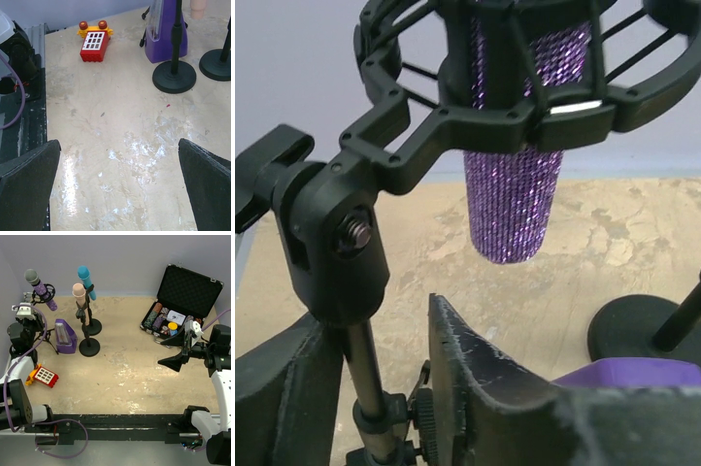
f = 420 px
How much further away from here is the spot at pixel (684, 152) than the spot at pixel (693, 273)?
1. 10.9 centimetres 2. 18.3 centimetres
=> 1.
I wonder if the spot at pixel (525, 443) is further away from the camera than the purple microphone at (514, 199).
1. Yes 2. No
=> 2.
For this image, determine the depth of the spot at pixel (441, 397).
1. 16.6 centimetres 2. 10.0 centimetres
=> 2.
